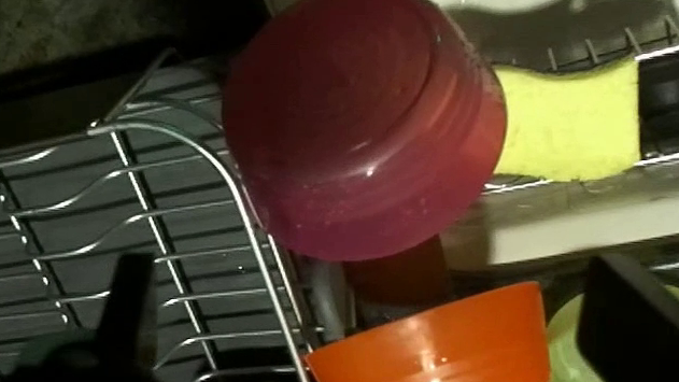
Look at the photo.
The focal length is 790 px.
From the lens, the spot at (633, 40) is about 61.1 cm away.
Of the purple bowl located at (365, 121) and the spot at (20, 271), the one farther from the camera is the spot at (20, 271).
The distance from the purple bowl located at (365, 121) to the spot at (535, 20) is 37.2 cm.
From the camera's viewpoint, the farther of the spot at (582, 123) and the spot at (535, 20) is the spot at (535, 20).
